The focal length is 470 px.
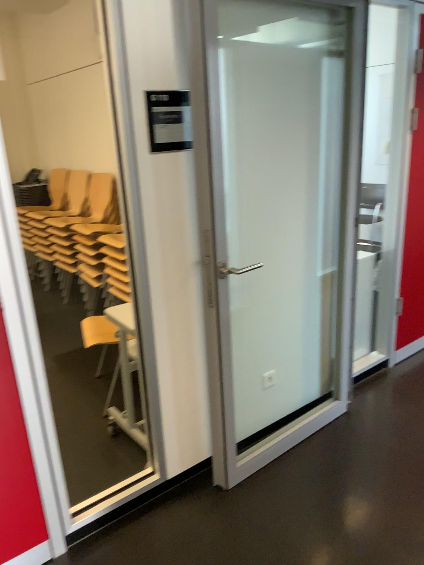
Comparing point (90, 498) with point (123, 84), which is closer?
point (123, 84)

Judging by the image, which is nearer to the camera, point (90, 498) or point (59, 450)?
point (90, 498)

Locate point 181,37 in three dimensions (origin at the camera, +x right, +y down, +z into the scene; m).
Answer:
(-0.11, -0.85, 1.67)

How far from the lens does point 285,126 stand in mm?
2133

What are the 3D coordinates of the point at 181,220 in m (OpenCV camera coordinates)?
(-0.12, -0.22, 1.88)

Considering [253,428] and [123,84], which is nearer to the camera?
[123,84]

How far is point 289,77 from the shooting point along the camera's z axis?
2.09 meters

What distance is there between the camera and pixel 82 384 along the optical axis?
10.2 feet

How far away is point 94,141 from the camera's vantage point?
4371 millimetres

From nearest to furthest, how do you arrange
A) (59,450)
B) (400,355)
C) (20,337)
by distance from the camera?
(20,337) → (59,450) → (400,355)

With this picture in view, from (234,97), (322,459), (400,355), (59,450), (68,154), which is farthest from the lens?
(68,154)

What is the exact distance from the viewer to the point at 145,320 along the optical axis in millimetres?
1870

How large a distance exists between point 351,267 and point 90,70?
9.86 ft

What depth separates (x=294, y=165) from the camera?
2223 mm

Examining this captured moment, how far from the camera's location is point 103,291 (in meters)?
3.52

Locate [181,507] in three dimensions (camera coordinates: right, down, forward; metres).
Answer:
(-0.13, 1.01, 2.06)

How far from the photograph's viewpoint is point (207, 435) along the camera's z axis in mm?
2107

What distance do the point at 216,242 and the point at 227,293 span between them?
36 cm

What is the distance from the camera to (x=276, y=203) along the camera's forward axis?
7.23 feet

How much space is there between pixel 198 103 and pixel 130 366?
1.19 meters

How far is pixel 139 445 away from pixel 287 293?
1.05 meters

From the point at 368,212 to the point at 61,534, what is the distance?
91.4 inches

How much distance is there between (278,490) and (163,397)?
68 centimetres
